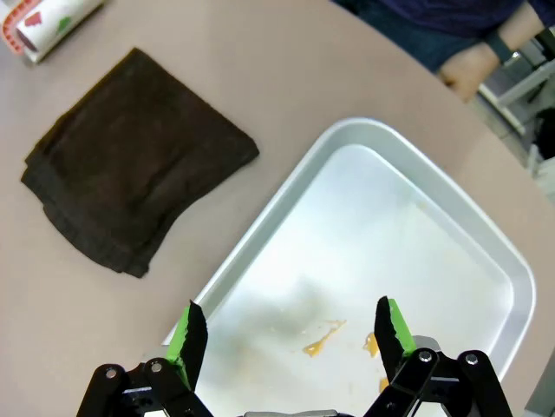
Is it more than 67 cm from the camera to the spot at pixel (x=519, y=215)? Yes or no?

no

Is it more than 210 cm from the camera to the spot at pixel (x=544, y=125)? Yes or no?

no

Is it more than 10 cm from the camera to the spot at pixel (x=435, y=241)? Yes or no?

yes

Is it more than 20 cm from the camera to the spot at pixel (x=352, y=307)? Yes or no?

yes

